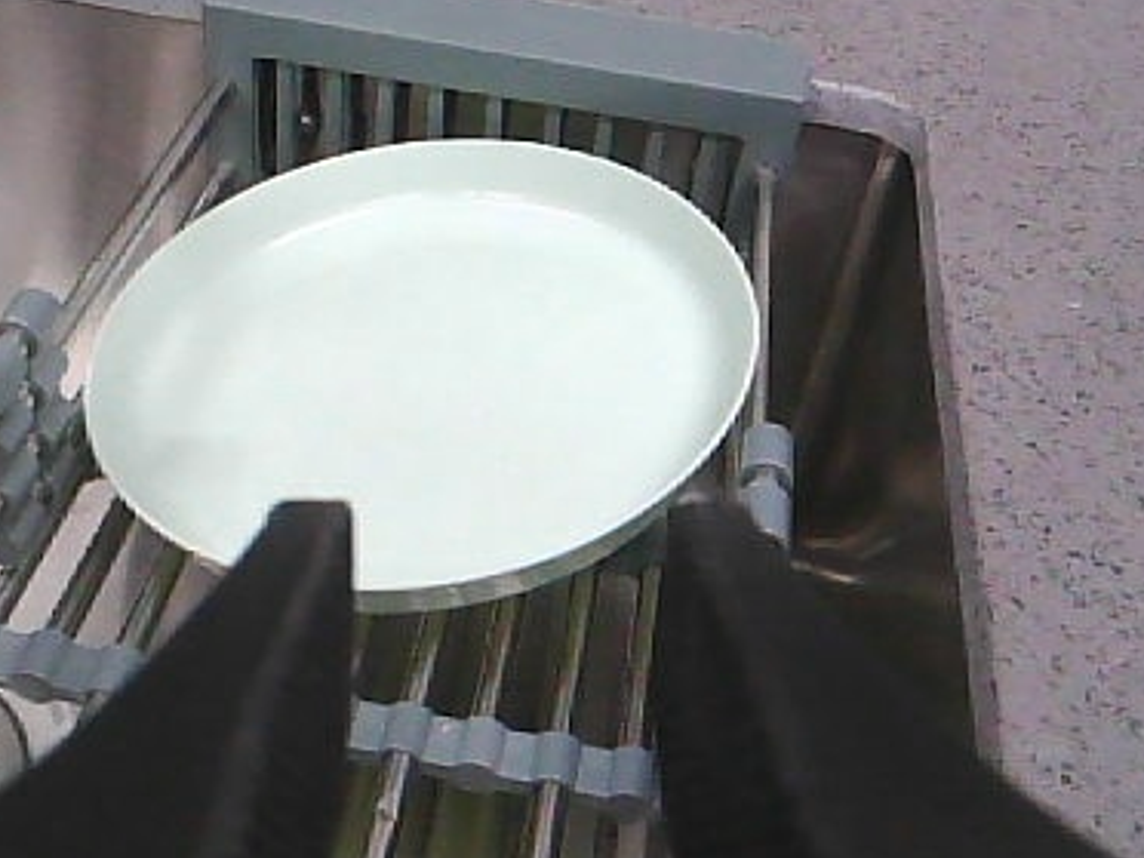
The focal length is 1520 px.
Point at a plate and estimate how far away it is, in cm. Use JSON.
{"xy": [490, 342], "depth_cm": 44.1}
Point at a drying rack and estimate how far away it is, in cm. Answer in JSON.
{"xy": [508, 708], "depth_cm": 37.6}
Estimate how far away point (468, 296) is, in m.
0.46
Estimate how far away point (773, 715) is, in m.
0.09
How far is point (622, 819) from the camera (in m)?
0.34
